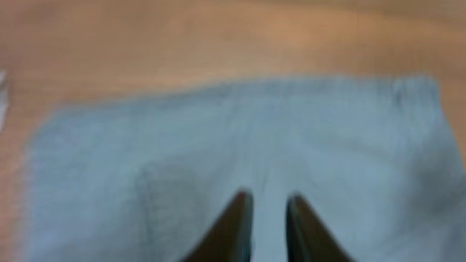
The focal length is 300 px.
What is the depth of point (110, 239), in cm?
28.8
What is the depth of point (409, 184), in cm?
40.2
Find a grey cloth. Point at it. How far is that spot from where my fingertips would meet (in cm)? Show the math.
Where the fingertips would meet: at (269, 204), depth ≈ 9.5 cm
Grey cloth: at (142, 162), depth ≈ 32.3 cm
Ahead = object depth - fingertip depth = 32.3 - 9.5 = 22.8 cm
Right of the fingertips ≈ -14.2 cm
Down from the fingertips ≈ 3.4 cm
Straight-line distance = √(ahead² + right² + down²) = √(22.8² + (-14.2)² + 3.4²) = 27.1 cm
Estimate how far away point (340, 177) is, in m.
0.379
